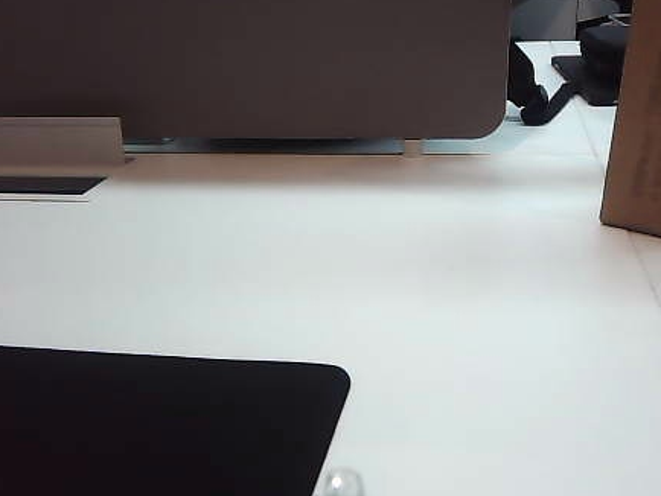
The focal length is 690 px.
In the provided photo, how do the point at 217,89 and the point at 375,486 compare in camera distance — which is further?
the point at 217,89

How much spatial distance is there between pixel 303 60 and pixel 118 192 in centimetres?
23.5

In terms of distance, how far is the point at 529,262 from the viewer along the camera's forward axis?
523mm

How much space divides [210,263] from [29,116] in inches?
15.72

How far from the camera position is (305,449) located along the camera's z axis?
0.350 m

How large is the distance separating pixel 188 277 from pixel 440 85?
346mm

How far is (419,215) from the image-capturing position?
62.3cm

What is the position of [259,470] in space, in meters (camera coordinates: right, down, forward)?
(-0.034, 0.108, 0.339)

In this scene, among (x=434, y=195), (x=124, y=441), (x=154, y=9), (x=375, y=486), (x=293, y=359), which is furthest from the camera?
(x=154, y=9)

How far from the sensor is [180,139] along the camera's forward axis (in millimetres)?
880

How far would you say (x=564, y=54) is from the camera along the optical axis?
49.03 inches

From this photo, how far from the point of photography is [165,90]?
783mm

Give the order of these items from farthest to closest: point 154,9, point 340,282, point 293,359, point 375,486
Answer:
1. point 154,9
2. point 340,282
3. point 293,359
4. point 375,486

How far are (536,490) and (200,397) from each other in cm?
18.9

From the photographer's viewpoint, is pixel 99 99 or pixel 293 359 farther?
pixel 99 99

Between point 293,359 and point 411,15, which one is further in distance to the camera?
point 411,15

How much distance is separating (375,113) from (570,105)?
34.9 cm

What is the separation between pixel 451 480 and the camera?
1.070 ft

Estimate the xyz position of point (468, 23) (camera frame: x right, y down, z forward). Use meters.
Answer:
(0.137, -0.224, 0.686)

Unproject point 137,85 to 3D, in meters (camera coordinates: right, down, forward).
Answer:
(-0.210, -0.178, 0.786)

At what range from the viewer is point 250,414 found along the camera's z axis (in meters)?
0.379

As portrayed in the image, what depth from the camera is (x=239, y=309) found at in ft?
1.607

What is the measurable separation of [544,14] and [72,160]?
324.5 cm
